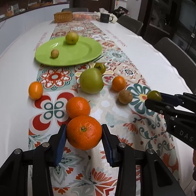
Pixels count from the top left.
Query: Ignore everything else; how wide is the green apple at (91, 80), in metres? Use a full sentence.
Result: From the image, the width of the green apple at (91, 80) is estimated at 0.043 metres.
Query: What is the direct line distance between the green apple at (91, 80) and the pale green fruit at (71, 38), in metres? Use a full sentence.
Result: The vector from the green apple at (91, 80) to the pale green fruit at (71, 38) has a length of 0.233 metres.
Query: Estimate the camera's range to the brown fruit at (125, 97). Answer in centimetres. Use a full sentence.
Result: Along the camera's viewing axis, the brown fruit at (125, 97) is 17.2 centimetres out.
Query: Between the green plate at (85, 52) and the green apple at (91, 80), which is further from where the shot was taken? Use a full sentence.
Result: Of the two, the green apple at (91, 80) and the green plate at (85, 52), the farther is the green plate.
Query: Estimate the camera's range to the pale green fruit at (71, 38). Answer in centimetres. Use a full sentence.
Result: Seen from the camera, the pale green fruit at (71, 38) lies at a depth of 29.3 centimetres.
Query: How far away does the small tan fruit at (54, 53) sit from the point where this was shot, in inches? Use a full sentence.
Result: The small tan fruit at (54, 53) is at a depth of 9.9 inches.
